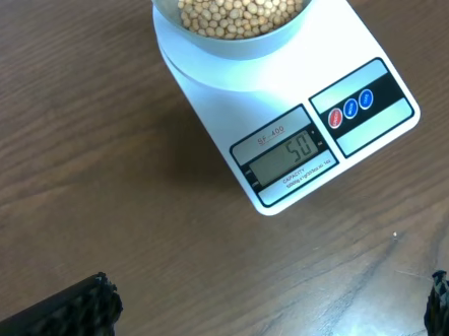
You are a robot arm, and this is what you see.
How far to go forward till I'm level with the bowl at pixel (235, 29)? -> about 7.3 inches
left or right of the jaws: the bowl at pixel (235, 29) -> left
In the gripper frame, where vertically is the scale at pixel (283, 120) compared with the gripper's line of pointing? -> up by 0.1 inches
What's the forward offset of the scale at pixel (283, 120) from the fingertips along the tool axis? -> about 7.1 inches
